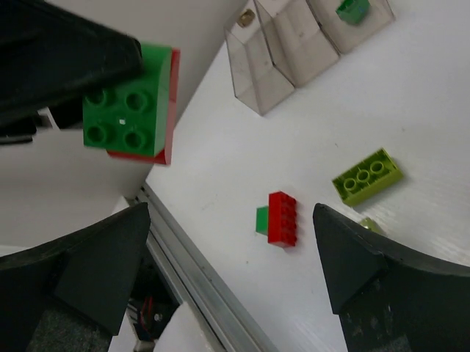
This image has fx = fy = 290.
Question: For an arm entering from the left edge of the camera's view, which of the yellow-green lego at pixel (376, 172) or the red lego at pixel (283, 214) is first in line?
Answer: the red lego

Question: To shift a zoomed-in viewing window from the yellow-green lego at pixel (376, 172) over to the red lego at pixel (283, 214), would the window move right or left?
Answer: left

